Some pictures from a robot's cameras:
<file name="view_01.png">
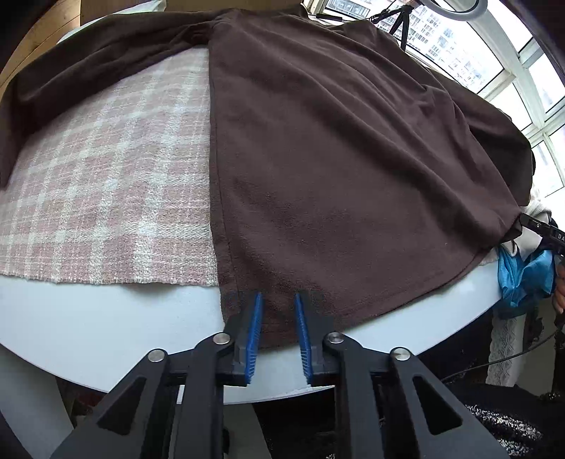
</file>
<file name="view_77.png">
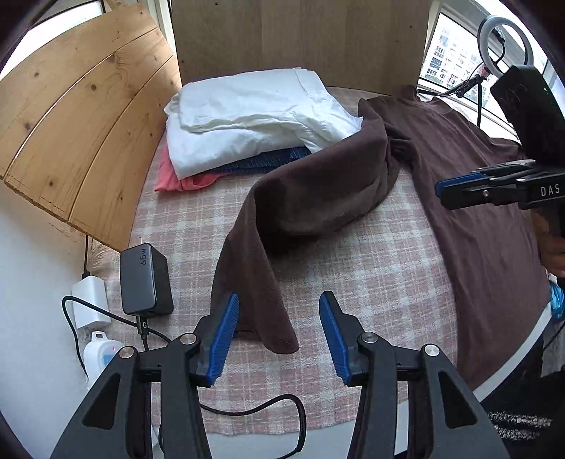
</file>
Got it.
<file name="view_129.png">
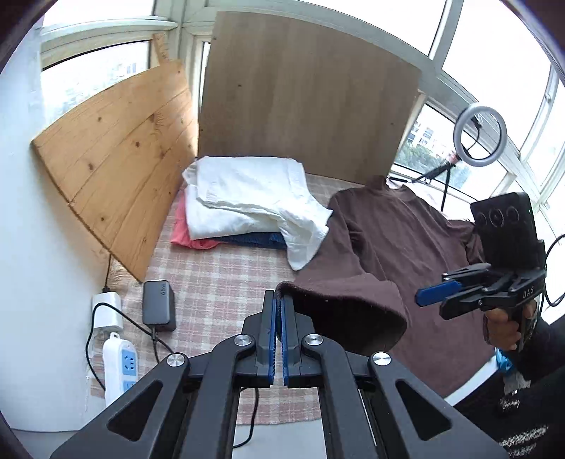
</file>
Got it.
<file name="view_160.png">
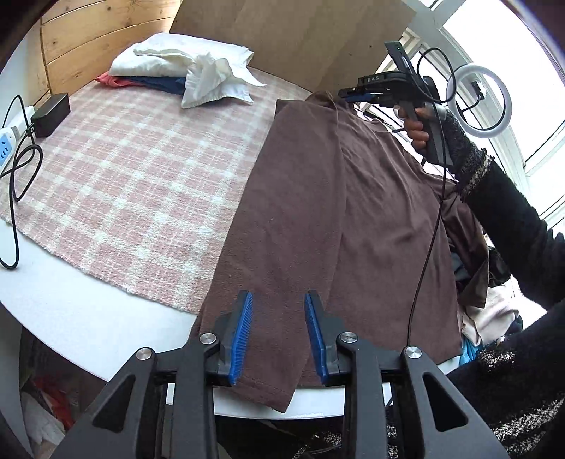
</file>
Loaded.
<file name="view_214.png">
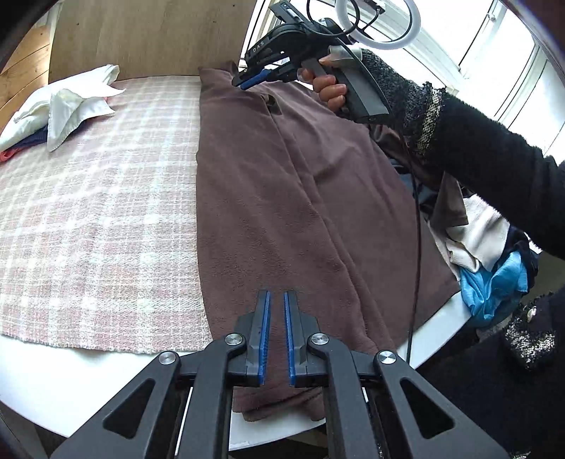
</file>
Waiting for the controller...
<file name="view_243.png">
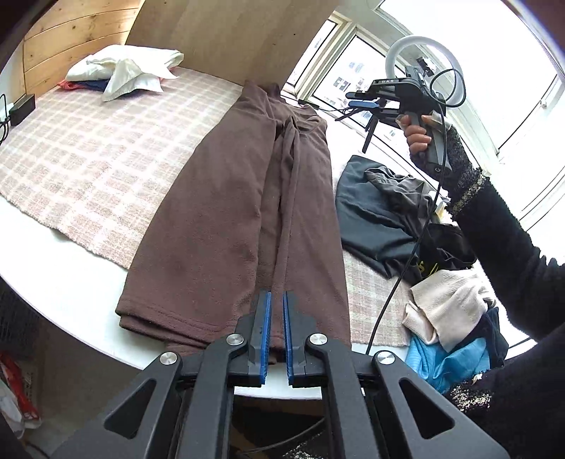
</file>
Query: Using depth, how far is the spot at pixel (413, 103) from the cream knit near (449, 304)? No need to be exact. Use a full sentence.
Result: distance from the spot at pixel (413, 103) to the cream knit near (449, 304) is roughly 0.32 metres
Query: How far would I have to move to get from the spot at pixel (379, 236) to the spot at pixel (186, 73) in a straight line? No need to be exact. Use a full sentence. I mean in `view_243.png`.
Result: The segment joining the spot at pixel (379, 236) and the spot at pixel (186, 73) has a length of 0.58 metres.
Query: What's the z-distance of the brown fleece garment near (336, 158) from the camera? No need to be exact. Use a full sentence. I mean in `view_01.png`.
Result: As far as I can tell, the brown fleece garment near (336, 158) is 0.16 metres from the camera.
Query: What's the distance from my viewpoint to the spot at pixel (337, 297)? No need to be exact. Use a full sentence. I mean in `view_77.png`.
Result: In camera coordinates, the spot at pixel (337, 297) has a depth of 0.20 metres.
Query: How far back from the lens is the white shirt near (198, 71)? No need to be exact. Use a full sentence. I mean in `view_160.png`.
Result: As far as I can tell, the white shirt near (198, 71) is 0.23 metres from the camera.
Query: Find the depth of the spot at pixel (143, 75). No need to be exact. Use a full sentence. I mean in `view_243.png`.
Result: The z-distance from the camera to the spot at pixel (143, 75) is 0.27 metres.
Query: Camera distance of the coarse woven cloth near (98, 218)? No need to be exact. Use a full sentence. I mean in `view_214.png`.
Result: The coarse woven cloth near (98, 218) lies at roughly 0.15 metres from the camera.
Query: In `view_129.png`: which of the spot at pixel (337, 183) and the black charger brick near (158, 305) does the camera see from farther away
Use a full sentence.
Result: Between the spot at pixel (337, 183) and the black charger brick near (158, 305), the more distant from the lens is the spot at pixel (337, 183).
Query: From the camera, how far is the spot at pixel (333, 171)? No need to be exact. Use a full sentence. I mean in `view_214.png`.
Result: From the lens, the spot at pixel (333, 171) is about 0.27 metres away.
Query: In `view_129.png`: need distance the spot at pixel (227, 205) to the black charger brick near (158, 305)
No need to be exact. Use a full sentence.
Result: A straight line from the spot at pixel (227, 205) to the black charger brick near (158, 305) would be 0.19 metres long.
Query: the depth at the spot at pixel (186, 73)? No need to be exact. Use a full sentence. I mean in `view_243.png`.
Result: The distance from the camera to the spot at pixel (186, 73) comes out to 0.39 metres.
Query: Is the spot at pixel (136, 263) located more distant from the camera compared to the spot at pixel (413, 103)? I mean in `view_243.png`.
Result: No
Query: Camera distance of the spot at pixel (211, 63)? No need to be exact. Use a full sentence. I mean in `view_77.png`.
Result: The scene depth at the spot at pixel (211, 63) is 0.30 metres.
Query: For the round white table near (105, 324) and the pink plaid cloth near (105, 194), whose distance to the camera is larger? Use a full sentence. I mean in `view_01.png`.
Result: Of the round white table near (105, 324) and the pink plaid cloth near (105, 194), the more distant from the viewpoint is the pink plaid cloth.
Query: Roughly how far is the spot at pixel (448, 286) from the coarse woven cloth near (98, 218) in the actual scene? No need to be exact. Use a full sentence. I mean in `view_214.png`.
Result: A straight line from the spot at pixel (448, 286) to the coarse woven cloth near (98, 218) would be 0.41 metres long.
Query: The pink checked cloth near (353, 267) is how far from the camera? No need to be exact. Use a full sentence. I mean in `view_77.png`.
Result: The pink checked cloth near (353, 267) lies at roughly 0.21 metres from the camera.
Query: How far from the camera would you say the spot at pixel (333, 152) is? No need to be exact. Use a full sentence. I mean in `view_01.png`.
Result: The camera is separated from the spot at pixel (333, 152) by 0.17 metres.
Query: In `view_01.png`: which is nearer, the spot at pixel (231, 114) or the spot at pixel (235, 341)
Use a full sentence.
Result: Weighing the spot at pixel (231, 114) against the spot at pixel (235, 341) for camera distance, the nearer is the spot at pixel (235, 341).
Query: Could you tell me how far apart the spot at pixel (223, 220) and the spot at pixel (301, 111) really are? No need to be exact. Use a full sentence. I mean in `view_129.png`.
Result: As the crow flies, the spot at pixel (223, 220) to the spot at pixel (301, 111) is 0.31 metres.
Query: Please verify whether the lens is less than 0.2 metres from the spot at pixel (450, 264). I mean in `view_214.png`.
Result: No
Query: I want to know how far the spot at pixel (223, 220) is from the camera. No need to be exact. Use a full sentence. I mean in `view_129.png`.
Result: The distance between the lens and the spot at pixel (223, 220) is 0.34 metres.
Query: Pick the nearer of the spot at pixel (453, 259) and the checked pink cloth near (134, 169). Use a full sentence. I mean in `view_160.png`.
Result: Looking at the spot at pixel (453, 259) and the checked pink cloth near (134, 169), the camera sits closer to the checked pink cloth near (134, 169).
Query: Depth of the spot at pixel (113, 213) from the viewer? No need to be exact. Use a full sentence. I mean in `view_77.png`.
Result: The spot at pixel (113, 213) is at a depth of 0.19 metres.
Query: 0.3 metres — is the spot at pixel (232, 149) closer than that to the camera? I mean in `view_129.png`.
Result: No
